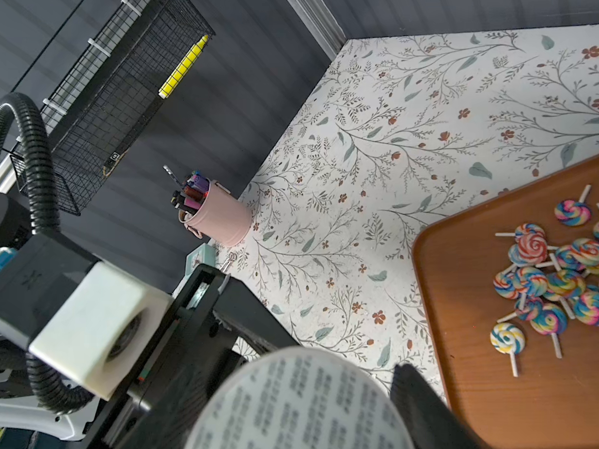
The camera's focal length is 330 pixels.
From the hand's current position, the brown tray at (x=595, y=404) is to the right.
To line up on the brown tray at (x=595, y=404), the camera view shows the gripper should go down.
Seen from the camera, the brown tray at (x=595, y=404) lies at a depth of 25 cm.
